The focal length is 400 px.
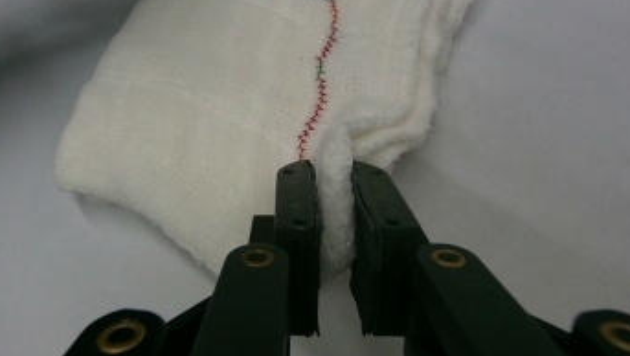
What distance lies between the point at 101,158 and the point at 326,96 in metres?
0.086

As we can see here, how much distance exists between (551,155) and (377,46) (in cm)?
6.4

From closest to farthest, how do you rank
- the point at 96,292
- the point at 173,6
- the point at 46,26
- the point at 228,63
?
1. the point at 96,292
2. the point at 228,63
3. the point at 173,6
4. the point at 46,26

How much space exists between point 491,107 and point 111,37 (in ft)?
0.576

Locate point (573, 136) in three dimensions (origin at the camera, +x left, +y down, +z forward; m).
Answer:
(-0.078, -0.013, 0.123)

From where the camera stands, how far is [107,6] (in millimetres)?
203

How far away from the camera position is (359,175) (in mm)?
95

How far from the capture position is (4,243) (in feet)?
0.489

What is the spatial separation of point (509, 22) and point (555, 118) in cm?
4.3

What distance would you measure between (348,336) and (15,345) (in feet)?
0.366

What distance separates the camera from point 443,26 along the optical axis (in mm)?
141

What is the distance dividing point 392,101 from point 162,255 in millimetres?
88

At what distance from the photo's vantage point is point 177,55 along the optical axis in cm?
15.7

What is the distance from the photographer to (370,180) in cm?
9.2

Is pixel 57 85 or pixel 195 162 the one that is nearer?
pixel 195 162

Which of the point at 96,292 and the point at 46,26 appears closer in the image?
the point at 96,292

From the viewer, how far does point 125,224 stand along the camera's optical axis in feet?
0.453

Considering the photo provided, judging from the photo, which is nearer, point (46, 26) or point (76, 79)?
point (76, 79)

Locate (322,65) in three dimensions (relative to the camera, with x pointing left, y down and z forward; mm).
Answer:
(-2, -40, 141)

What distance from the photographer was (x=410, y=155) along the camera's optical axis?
0.380ft

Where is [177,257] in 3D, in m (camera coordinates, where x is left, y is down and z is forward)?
(0.044, 0.025, 0.125)

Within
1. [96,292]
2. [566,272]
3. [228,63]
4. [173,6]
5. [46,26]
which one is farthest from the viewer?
[46,26]

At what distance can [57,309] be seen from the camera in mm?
132
